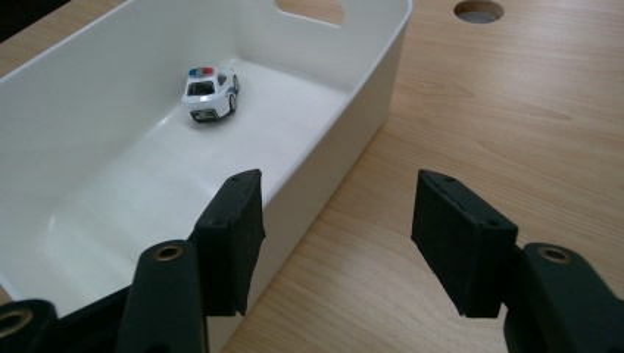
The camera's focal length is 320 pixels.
1. Would panning the wrist camera slightly right bring the white toy police car nearer the image centre?
No.
2. If the image were rotated by two quarter turns, would the white toy police car sit on the left or right?
Right.
